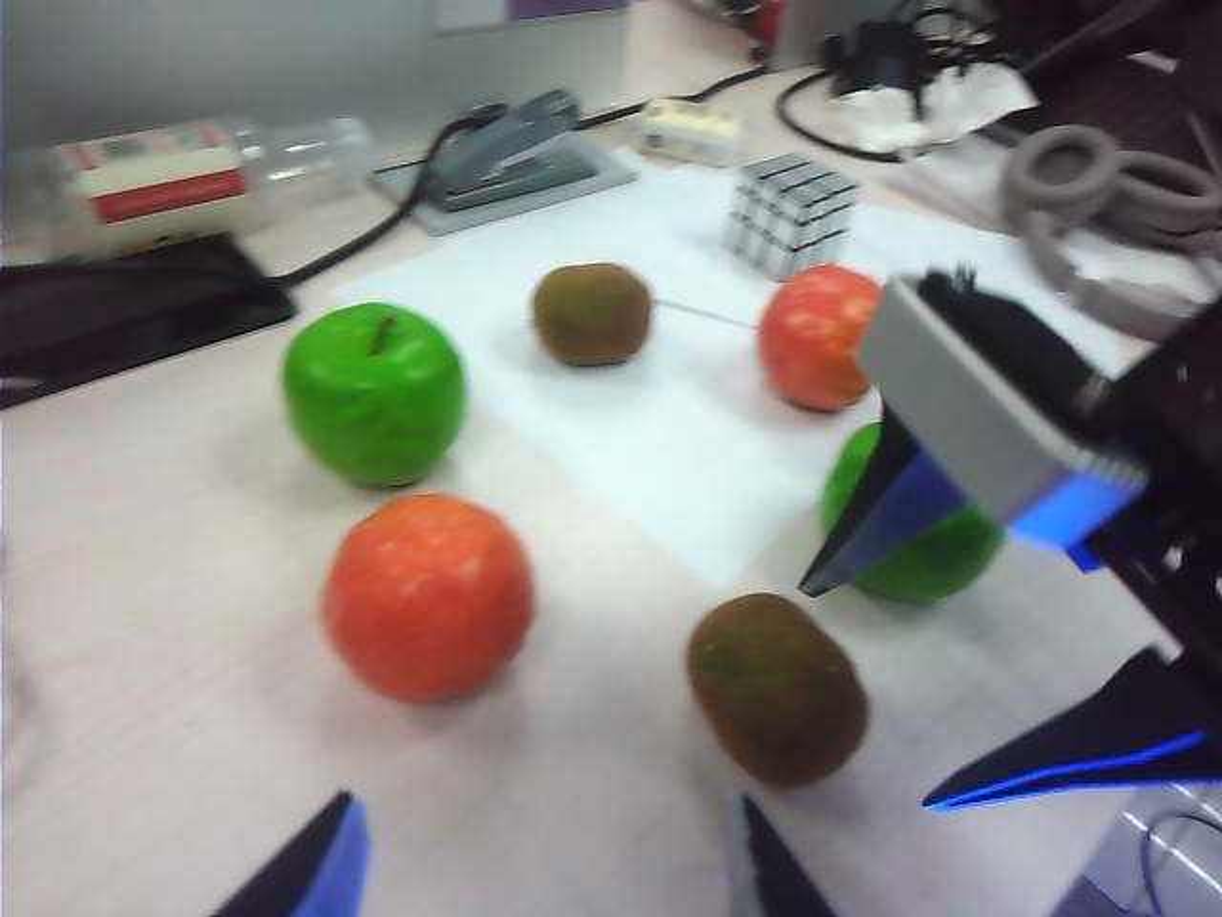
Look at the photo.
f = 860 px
If the image were flipped left-to-right, on which side of the kiwi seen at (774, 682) would the green apple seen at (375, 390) be, right or left?
right
Were both items moved onto the same ray from the camera without changing their distances, which would be the occluded one, the plastic bottle seen at (163, 186) or the kiwi?
the plastic bottle
To carry the green apple over to the kiwi, should the arm head toward the left side of the frame?
no
To touch the plastic bottle seen at (163, 186), would the camera have to travel farther than the kiwi is from it?
yes
